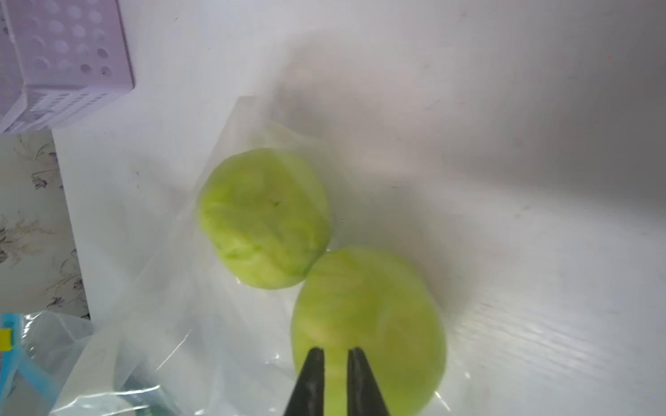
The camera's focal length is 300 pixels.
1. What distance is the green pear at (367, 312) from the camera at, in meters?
0.118 m
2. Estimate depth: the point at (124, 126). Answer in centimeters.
32.1 cm
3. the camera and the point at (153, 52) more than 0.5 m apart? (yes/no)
no
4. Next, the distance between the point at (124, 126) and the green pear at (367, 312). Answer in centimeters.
33.6 cm
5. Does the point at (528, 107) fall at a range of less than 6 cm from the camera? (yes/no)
no
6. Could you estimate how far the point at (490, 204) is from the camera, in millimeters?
132 mm
